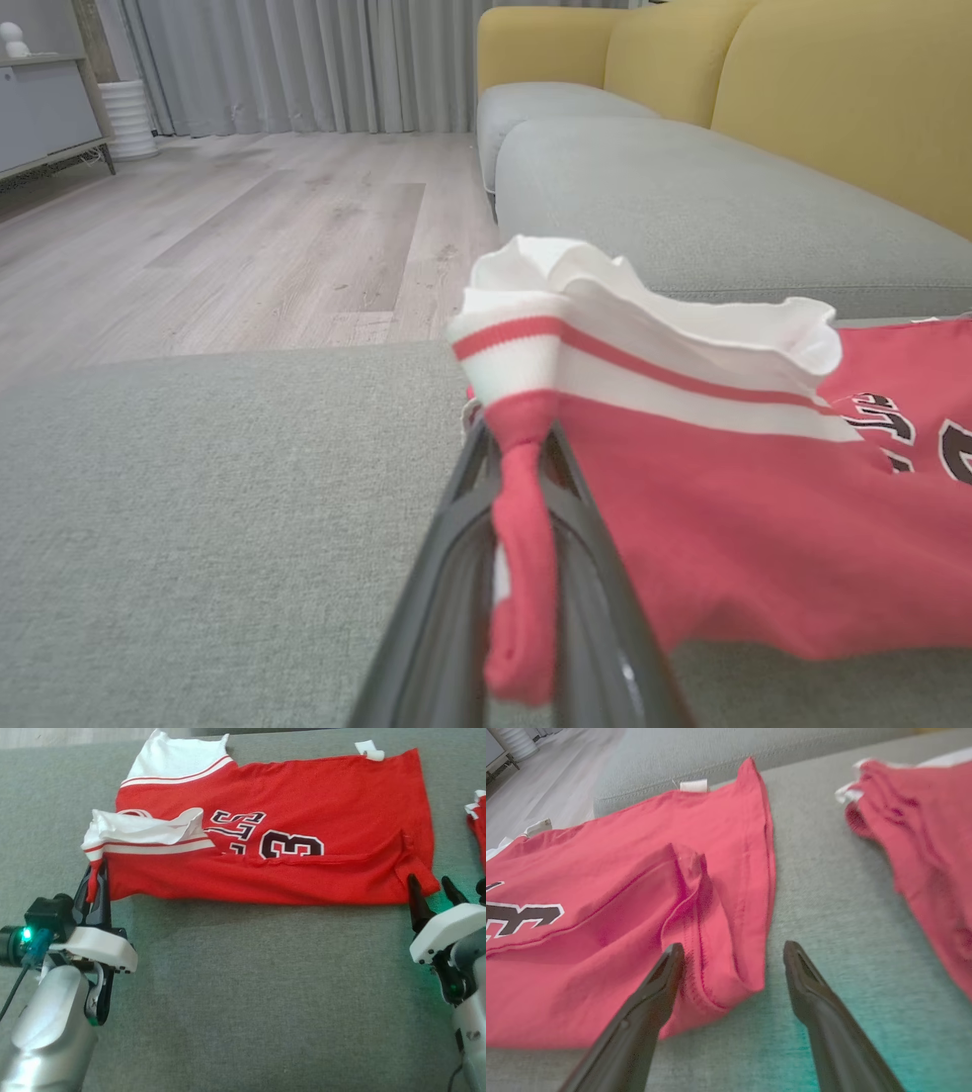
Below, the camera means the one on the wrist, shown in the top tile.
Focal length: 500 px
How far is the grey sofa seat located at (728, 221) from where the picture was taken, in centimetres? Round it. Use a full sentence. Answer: The camera is separated from the grey sofa seat located at (728, 221) by 56 centimetres.
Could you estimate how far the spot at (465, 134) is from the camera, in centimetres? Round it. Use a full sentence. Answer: In camera coordinates, the spot at (465, 134) has a depth of 314 centimetres.
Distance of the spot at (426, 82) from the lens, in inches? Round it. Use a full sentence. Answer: From where the picture was taken, the spot at (426, 82) is about 124 inches away.
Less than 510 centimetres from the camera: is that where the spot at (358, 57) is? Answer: yes
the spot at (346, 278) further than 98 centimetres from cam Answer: yes
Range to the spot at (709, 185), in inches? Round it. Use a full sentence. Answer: In this image, the depth of the spot at (709, 185) is roughly 26 inches.
